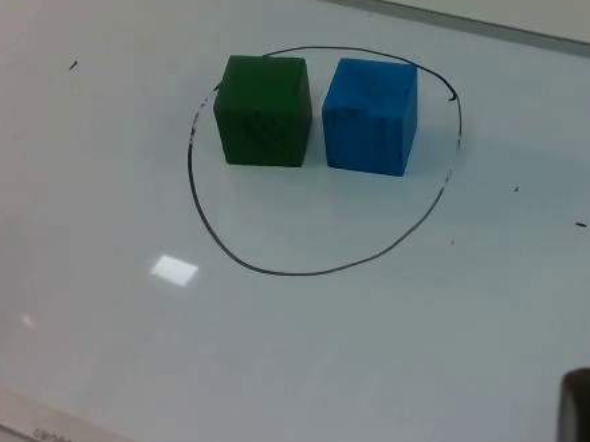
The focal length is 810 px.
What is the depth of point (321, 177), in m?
0.506
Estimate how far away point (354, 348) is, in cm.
42.3
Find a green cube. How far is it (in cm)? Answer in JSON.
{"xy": [264, 110], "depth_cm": 47.4}
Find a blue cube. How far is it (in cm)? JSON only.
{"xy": [372, 115], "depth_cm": 46.8}
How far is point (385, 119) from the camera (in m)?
0.468
